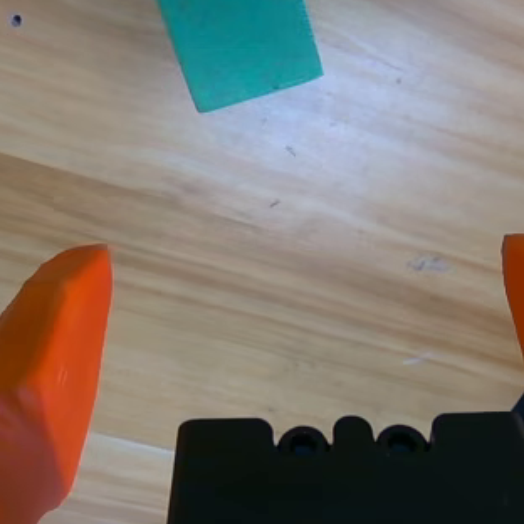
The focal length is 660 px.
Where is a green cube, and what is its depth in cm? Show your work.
Location: (235, 19)
Edge pixels: (173, 44), (304, 0)
Size in the image = sqrt((304 - 173)**2 + (44 - 0)**2) = 138 px
True size ~ 3.9 cm
Depth = focal length * true size / size in the image = 660 * 3.9 / 138 = 18.7 cm
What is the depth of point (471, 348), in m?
0.30
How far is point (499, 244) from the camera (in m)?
0.28
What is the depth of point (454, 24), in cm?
23.0
